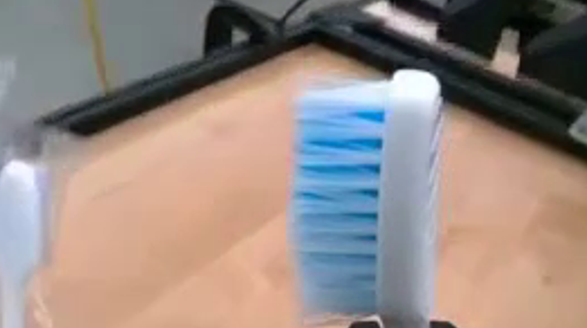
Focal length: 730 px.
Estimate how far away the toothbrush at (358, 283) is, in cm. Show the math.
Real size ≈ 1.7 cm
Endpoints: (299, 281), (431, 286)
Apparent size = √((431 - 299)² + (286 - 281)²) = 132 px
Depth = focal length × real size / apparent size = 730 × 1.7 / 132 = 9.4 cm
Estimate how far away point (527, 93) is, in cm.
71.7
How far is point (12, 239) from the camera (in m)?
0.190
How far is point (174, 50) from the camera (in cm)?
264.0
